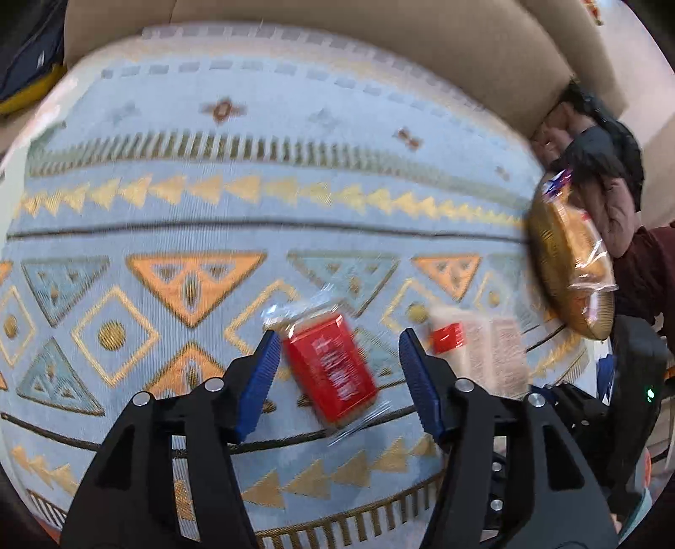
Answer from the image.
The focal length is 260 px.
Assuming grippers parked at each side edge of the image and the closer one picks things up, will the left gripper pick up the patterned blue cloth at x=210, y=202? yes
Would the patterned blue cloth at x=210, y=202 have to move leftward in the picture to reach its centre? no
